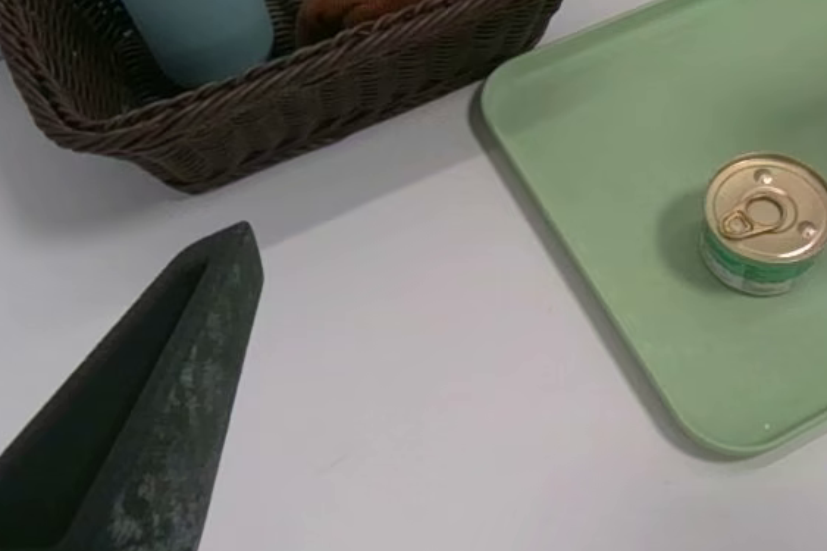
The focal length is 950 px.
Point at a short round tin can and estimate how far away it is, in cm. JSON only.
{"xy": [767, 232], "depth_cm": 45.9}
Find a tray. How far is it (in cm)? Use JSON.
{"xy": [807, 60], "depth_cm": 55.7}
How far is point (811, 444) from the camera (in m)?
0.44
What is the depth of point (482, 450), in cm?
44.6
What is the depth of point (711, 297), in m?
0.48
